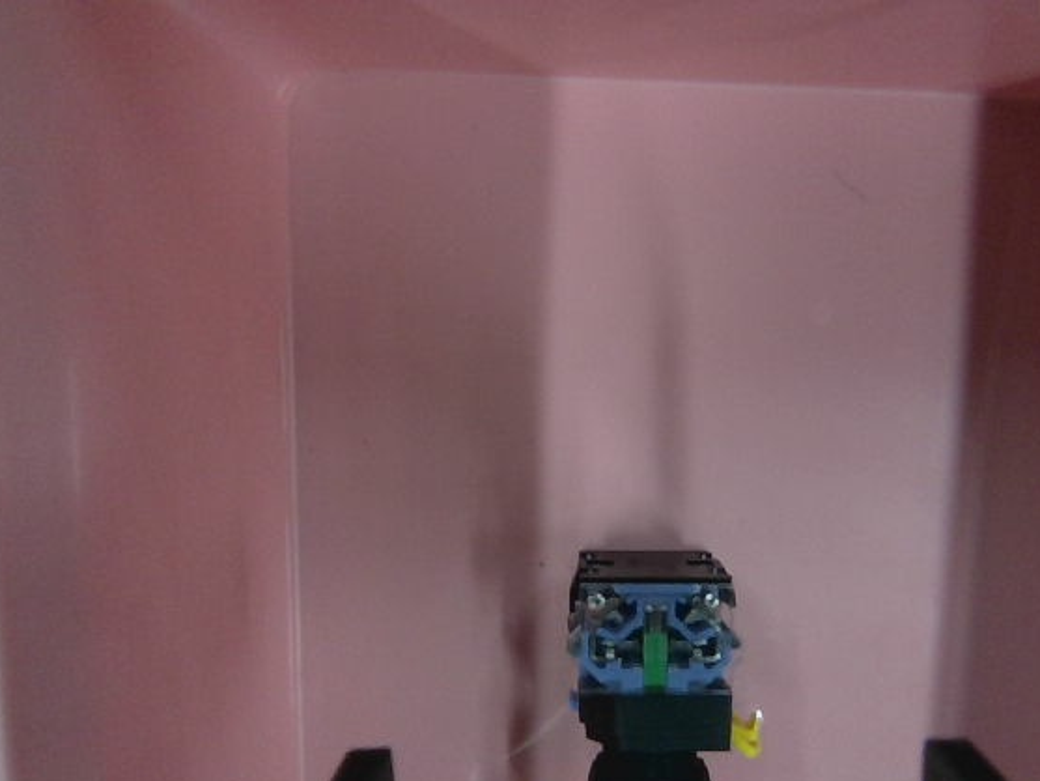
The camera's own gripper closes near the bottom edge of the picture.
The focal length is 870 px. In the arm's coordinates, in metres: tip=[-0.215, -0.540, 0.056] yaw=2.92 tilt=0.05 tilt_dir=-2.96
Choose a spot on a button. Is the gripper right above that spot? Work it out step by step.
Button: at (654, 722)
Spot straight below the gripper: (641, 718)
Gap right in the picture ≈ 0.002 m
Gap up in the picture ≈ -0.001 m
Picture right, in the arm's axes = (cos(yaw), sin(yaw)) = (cos(2.92), sin(2.92)) = (-0.976, 0.220)
Picture up, in the arm's axes = (-sin(yaw), cos(yaw)) = (-0.220, -0.976)
Move = gap right × picture right + gap up × picture up = 0.002 × (-0.976, 0.220) + (-0.001) × (-0.220, -0.976) = (-0.002, 0.001) m
New position = tip + move = (-0.215, -0.540) + (-0.002, 0.001) = (-0.217, -0.539) m
Length of the move = √((-0.002)² + 0.001²) = 0.002 m
Lined up (within 0.02 m)? 0.002 < 0.02, so yes
